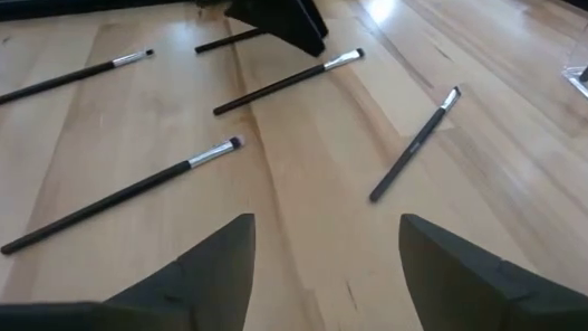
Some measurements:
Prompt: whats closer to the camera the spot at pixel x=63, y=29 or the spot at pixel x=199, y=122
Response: the spot at pixel x=199, y=122

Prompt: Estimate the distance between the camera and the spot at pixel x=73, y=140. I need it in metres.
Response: 0.250 m

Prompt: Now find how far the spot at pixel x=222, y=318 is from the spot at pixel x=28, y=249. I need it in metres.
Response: 0.170 m

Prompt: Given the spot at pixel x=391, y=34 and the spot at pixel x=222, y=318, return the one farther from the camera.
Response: the spot at pixel x=391, y=34

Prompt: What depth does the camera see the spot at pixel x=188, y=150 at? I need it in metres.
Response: 0.240 m

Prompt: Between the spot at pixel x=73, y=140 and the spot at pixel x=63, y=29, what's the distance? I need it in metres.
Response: 0.206 m

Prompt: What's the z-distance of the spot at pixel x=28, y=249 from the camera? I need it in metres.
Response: 0.188 m

